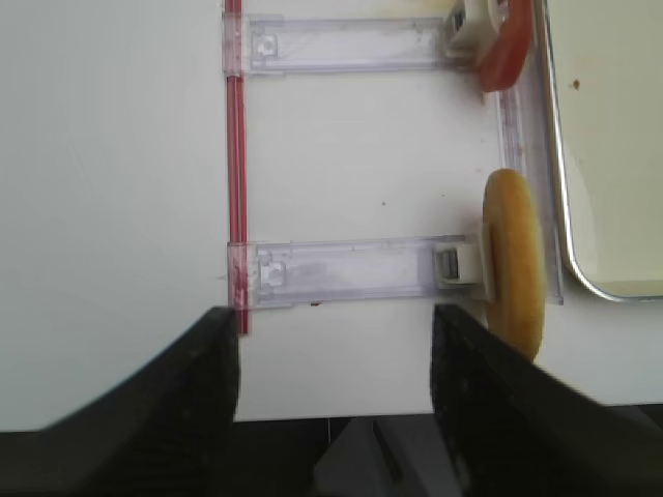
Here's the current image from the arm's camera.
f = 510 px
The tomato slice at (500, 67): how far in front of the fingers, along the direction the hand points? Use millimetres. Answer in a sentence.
The remaining forward travel before the fingers are even with the tomato slice at (500, 67) is 181 mm.
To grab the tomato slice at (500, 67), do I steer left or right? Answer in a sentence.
From the hand's current position, the tomato slice at (500, 67) is to the right.
